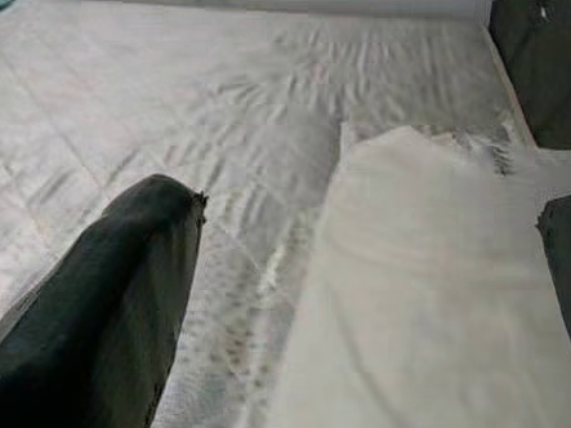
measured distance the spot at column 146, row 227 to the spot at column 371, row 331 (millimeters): 324
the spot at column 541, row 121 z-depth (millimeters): 798
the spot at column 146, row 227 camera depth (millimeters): 80
